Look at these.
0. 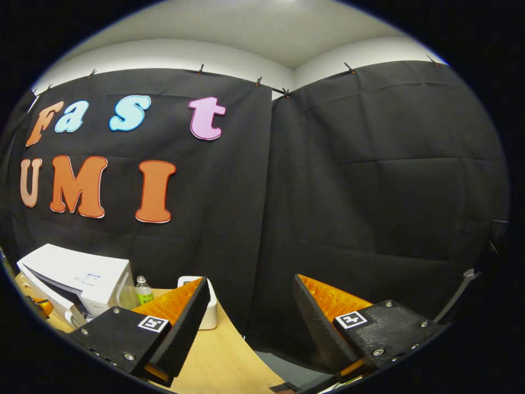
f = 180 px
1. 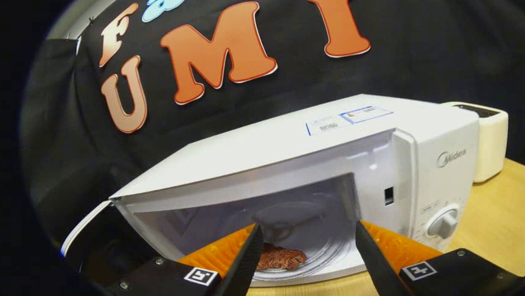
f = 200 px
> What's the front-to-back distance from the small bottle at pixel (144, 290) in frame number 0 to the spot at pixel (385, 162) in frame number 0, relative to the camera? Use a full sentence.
Along the optical axis, the spot at pixel (385, 162) in frame number 0 is offset behind the small bottle at pixel (144, 290) in frame number 0 by 115 millimetres.
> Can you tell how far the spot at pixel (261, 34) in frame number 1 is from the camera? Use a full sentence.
Along the camera's viewing axis, the spot at pixel (261, 34) in frame number 1 is 504 millimetres out.
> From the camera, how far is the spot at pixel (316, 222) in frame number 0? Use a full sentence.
The camera sees the spot at pixel (316, 222) in frame number 0 at a depth of 732 millimetres.
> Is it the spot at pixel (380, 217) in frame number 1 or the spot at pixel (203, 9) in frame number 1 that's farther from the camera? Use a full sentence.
Of the two, the spot at pixel (380, 217) in frame number 1 and the spot at pixel (203, 9) in frame number 1, the farther is the spot at pixel (203, 9) in frame number 1.
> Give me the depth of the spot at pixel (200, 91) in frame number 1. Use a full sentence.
The spot at pixel (200, 91) in frame number 1 is at a depth of 595 millimetres.
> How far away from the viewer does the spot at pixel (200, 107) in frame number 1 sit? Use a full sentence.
The spot at pixel (200, 107) in frame number 1 sits 620 millimetres from the camera.
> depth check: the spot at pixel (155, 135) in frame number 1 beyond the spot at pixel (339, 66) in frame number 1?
yes
